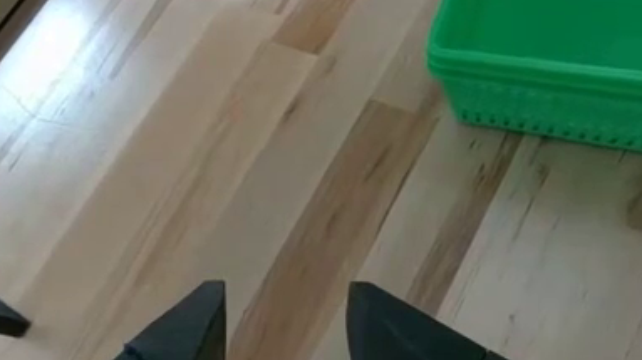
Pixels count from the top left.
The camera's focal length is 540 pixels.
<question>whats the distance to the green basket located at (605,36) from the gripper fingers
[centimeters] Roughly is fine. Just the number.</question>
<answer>28</answer>
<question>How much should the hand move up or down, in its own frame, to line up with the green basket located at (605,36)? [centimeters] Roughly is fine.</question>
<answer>up: 5</answer>
